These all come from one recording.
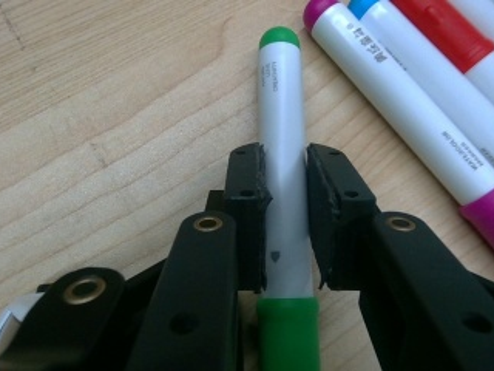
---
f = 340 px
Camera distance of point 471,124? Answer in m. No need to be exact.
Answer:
~0.11 meters.
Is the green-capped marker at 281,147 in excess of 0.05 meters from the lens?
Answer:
Yep.
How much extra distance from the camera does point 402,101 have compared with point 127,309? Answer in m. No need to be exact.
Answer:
~0.04 meters.
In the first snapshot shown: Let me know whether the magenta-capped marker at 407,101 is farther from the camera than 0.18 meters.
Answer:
Nope.
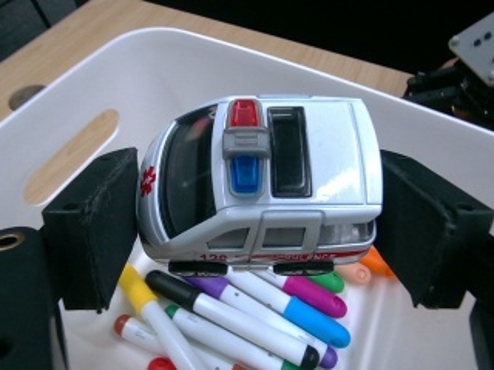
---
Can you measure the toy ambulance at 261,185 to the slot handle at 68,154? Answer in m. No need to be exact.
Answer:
~0.31 meters.
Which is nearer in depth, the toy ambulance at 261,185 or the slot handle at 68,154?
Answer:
The toy ambulance.
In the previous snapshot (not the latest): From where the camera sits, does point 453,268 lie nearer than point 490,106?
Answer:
Yep.
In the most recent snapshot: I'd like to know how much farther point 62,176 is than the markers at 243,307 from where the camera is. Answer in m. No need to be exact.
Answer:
~0.08 meters.
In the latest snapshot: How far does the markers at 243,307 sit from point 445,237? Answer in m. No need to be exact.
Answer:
~0.19 meters.
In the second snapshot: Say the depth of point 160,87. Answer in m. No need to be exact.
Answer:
~0.23 meters.
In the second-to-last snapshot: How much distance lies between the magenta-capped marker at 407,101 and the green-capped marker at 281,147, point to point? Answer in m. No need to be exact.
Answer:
~0.05 meters.
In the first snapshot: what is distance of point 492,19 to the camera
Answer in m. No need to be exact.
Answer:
~0.11 meters.
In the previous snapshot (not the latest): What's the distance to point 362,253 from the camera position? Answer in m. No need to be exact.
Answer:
~0.08 meters.
